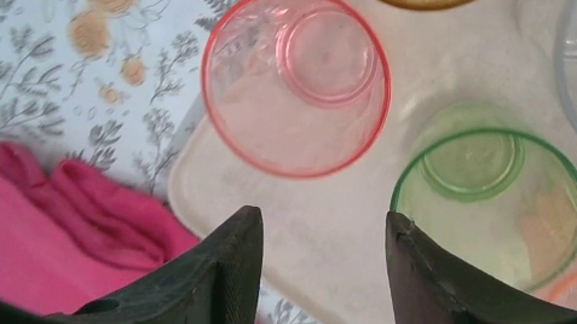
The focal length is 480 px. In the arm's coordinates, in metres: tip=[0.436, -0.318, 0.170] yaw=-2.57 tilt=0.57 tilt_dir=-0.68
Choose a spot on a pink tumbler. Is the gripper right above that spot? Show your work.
Pink tumbler: at (296, 80)
Where the gripper would land: (375, 109)
Offset right in the picture: about -0.049 m
Offset up in the picture: about 0.017 m
Picture right, in the arm's axes = (cos(yaw), sin(yaw)) = (cos(-2.57), sin(-2.57)) = (-0.841, -0.541)
Picture up, in the arm's axes = (-sin(yaw), cos(yaw)) = (0.541, -0.841)
Move = offset right * picture right + offset up * picture up = -0.049 * (-0.841, -0.541) + 0.017 * (0.541, -0.841) = (0.050, 0.012) m
New position = tip + move = (0.436, -0.318) + (0.050, 0.012) = (0.486, -0.306) m
Length of the move = sqrt(0.050^2 + 0.012^2) = 0.051 m
Lined up (within 0.02 m)? 0.051 >= 0.02, so no
